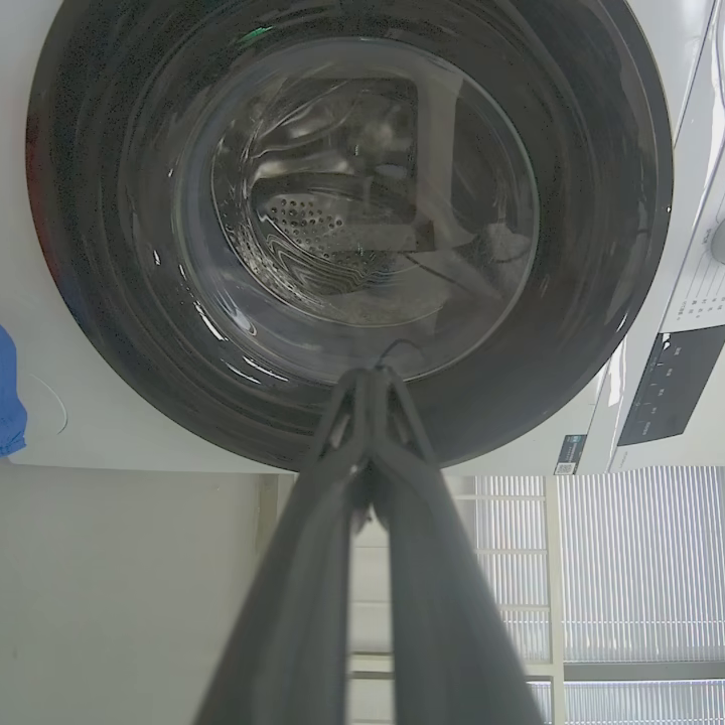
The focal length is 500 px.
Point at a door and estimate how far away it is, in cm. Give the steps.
Location: (617, 201)
Edges: (38, 235), (666, 235)
Size in the image = 666 - 38 = 628 px
True size ≈ 49.0 cm
Distance from the camera = focal length × true size / size in the image = 500 × 49.0 / 628 = 39.0 cm
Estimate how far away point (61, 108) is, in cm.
33.7
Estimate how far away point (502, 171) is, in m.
0.407
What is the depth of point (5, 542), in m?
0.640
